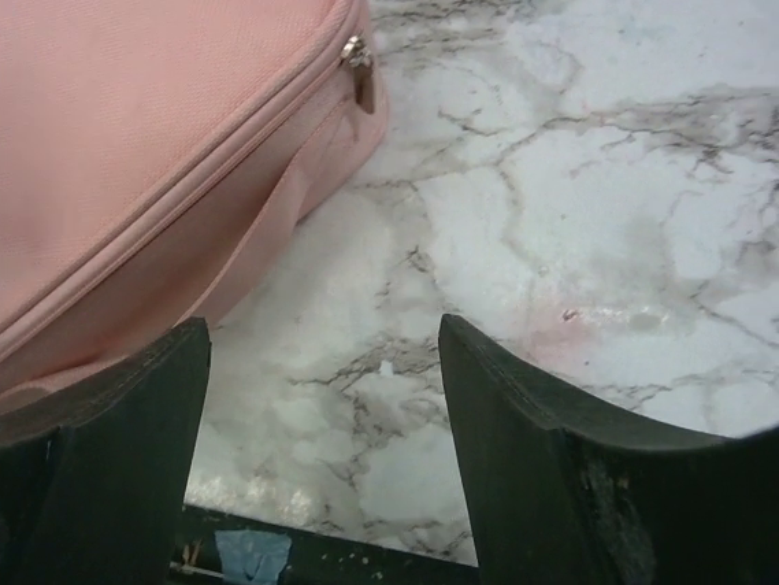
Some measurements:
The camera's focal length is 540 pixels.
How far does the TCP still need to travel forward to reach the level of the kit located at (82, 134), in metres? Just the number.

0.065

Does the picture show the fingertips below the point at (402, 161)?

yes

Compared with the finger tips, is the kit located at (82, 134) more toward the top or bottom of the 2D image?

top

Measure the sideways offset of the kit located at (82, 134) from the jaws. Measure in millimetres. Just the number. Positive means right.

-80

